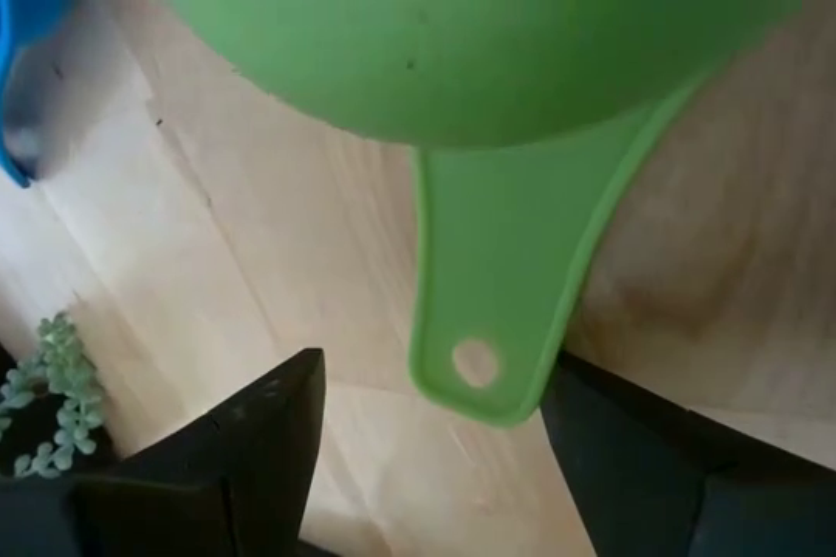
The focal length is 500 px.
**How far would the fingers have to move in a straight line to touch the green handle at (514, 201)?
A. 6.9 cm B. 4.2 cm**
B. 4.2 cm

